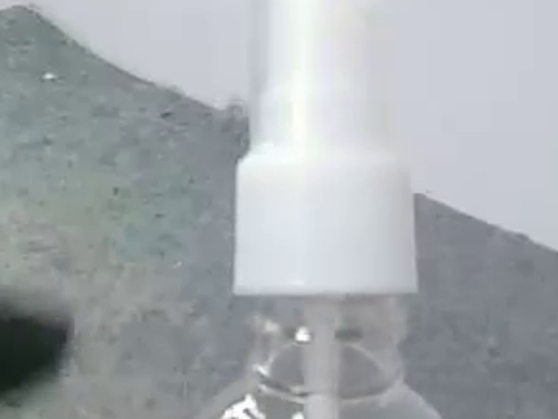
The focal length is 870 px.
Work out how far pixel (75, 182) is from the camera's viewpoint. around 20.4 inches
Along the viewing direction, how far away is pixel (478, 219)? around 20.8 inches
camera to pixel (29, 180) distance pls around 20.5 inches
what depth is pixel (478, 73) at around 20.0 inches
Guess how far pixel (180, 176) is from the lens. around 21.0 inches
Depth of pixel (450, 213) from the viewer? around 20.9 inches
